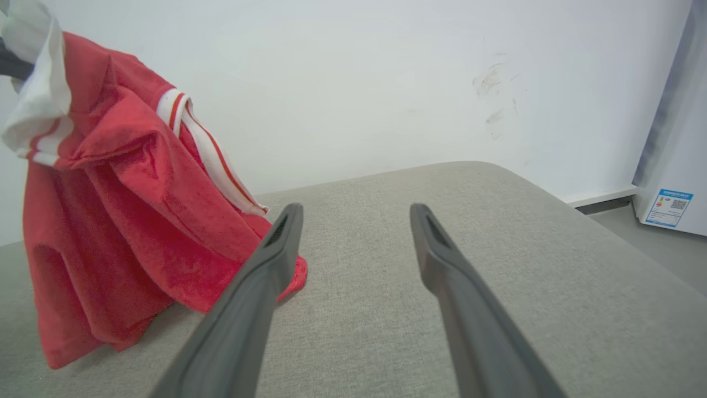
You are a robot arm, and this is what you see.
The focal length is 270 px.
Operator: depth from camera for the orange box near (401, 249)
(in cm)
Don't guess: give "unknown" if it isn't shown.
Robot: unknown
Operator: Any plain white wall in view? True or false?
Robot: True
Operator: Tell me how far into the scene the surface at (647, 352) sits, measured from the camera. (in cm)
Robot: About 18.6 cm
